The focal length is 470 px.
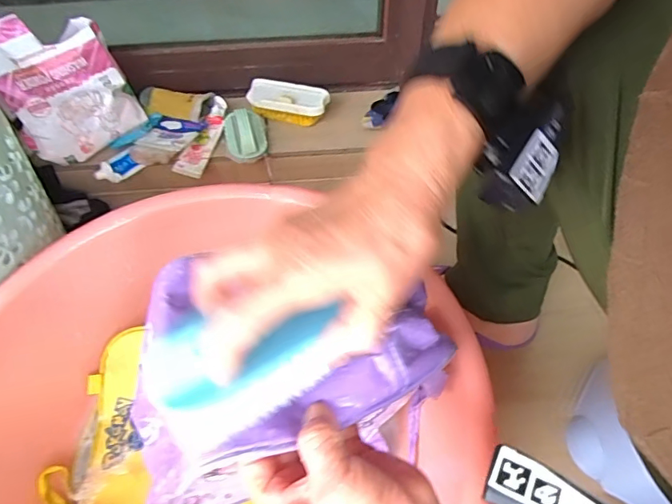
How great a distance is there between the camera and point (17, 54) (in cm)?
65.4

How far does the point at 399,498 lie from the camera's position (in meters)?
0.242

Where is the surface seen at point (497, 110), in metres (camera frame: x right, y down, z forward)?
(0.087, -0.076, 0.253)

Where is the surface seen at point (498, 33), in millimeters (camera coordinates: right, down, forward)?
(86, -116, 248)

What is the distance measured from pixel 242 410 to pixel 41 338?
1.295 ft

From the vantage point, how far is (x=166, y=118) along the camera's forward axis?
76.0cm

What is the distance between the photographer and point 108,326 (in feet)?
1.861

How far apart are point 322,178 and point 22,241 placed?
44.2 cm

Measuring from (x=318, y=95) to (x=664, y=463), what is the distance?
26.13 inches

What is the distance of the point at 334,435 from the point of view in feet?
0.863

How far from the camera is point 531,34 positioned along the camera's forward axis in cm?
25.3

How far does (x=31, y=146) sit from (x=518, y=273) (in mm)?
703

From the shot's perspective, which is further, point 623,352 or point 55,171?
point 55,171

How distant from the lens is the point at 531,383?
1.883 feet

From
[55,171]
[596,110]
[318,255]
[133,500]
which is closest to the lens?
[318,255]

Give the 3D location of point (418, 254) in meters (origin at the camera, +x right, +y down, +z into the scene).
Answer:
(0.043, 0.001, 0.243)

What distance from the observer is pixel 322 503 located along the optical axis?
240 mm

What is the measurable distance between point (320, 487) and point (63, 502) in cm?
40.6

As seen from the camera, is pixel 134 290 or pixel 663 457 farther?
pixel 134 290

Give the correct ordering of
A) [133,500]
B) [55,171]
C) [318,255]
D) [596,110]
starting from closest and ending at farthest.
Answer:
1. [318,255]
2. [596,110]
3. [133,500]
4. [55,171]

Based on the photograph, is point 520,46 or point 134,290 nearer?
point 520,46

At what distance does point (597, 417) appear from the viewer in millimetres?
538
